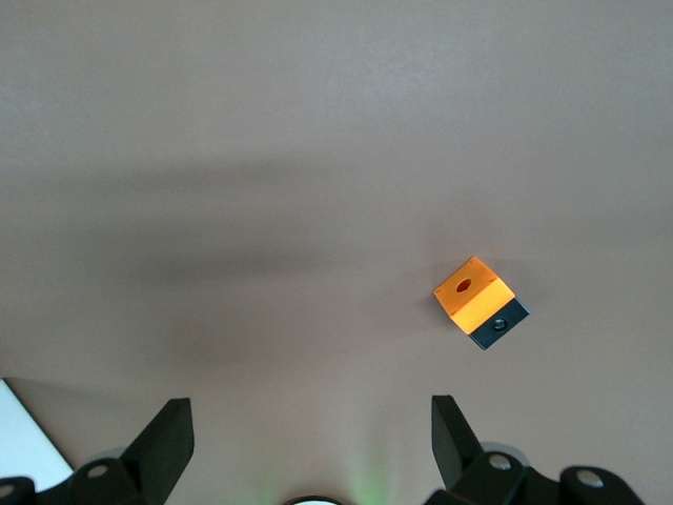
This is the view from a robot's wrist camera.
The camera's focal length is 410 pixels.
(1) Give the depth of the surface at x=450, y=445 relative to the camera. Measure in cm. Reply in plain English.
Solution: Relative to the camera, the surface at x=450, y=445 sits at a depth of 12.2 cm.
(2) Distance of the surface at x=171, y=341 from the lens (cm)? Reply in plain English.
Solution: The surface at x=171, y=341 appears at a camera distance of 53.5 cm.
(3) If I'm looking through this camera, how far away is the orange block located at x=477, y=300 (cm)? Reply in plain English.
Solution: Measured from the camera, the orange block located at x=477, y=300 is 45.9 cm away.
